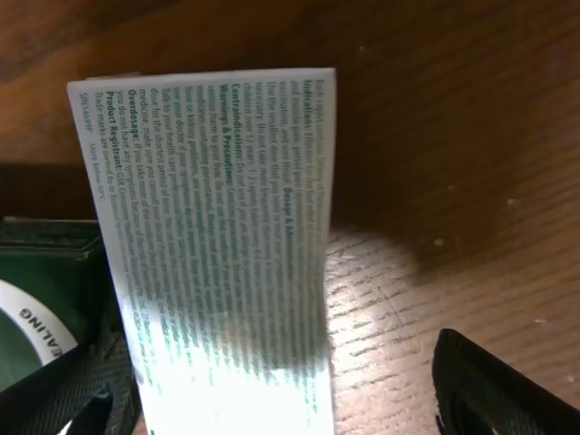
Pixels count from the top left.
Between the spot at pixel (213,271) and the spot at pixel (410,406), the nearer to the camera turns out to be the spot at pixel (213,271).
From where the picture was taken, the white box at (219,230) is about 78 mm away.
The distance from the spot at pixel (390,230) to the white box at (219,230) is 51 mm.
The range from the camera to the spot at pixel (334,230) is 107 mm.
Of the spot at pixel (257,230) and the spot at pixel (390,230), the one farther from the camera is the spot at pixel (390,230).
The spot at pixel (166,40) sits 91 mm from the camera.
Seen from the camera, the spot at pixel (485,73) lies at a depth of 94 mm.
